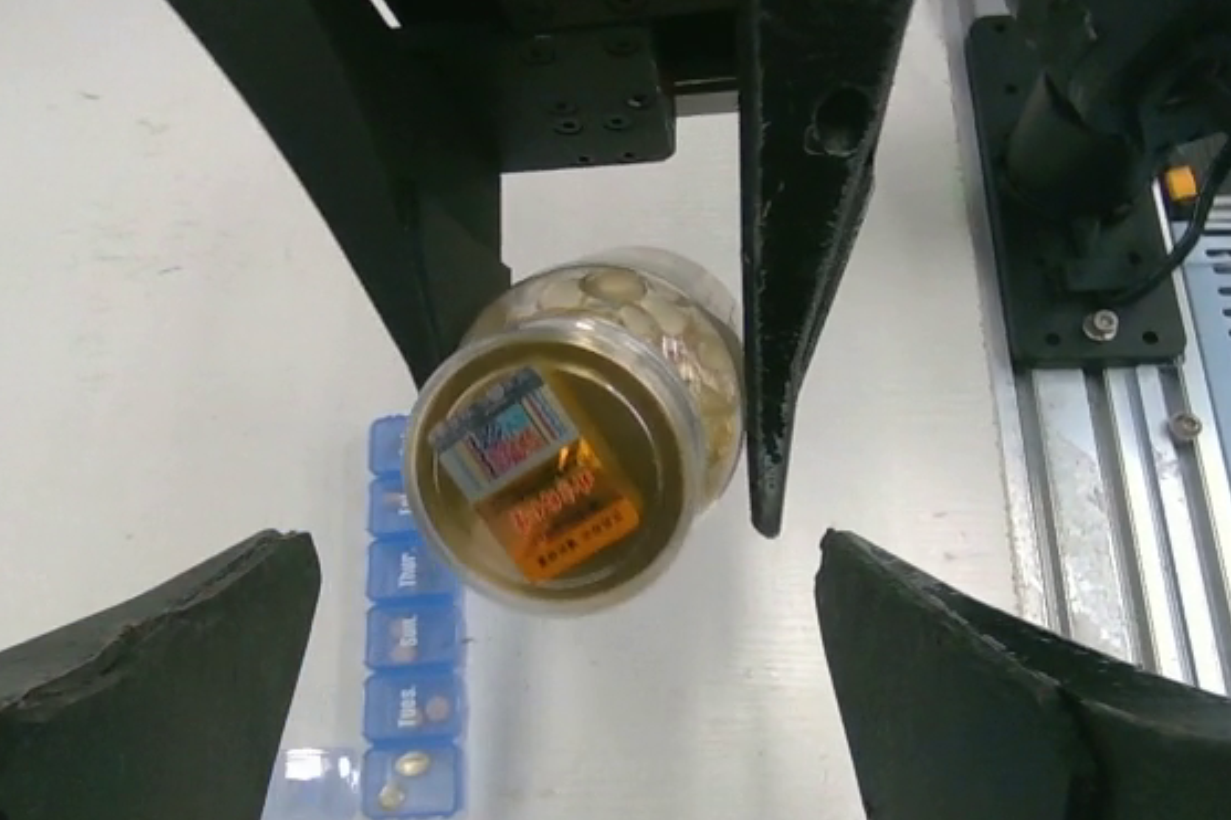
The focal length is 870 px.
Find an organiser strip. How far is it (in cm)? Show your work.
Pixel: (414, 628)
Edges: (366, 618), (463, 621)
Size in pixels = sqrt((463 - 366)^2 + (621 - 618)^2) = 97 px
Actual size: about 4.1 cm
Depth = focal length * actual size / size in pixels = 870 * 4.1 / 97 = 36.8 cm
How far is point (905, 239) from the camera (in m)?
0.413
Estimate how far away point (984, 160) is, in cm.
41.7
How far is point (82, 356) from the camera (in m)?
0.458
